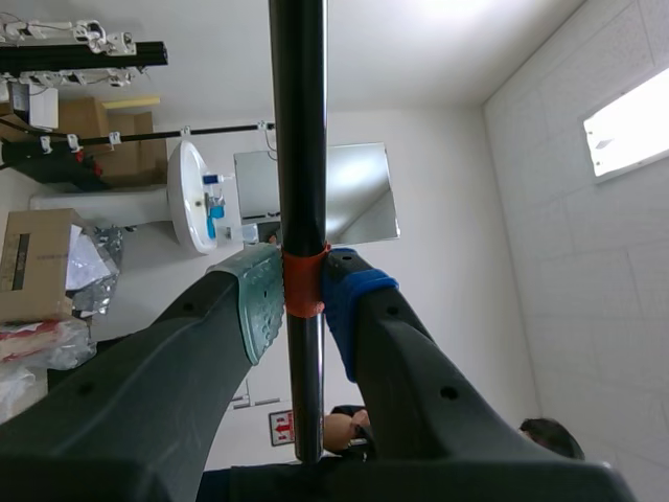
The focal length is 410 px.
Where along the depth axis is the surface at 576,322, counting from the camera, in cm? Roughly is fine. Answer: 204 centimeters
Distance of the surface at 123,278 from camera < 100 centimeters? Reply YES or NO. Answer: NO
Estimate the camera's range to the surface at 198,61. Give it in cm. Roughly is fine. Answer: 182 centimeters
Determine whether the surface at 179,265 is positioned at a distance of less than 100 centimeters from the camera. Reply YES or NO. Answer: NO
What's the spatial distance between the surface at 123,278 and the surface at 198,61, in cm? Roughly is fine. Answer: 117 centimeters
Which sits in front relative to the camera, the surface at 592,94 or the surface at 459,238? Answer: the surface at 592,94
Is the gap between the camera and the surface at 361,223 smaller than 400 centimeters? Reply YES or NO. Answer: YES
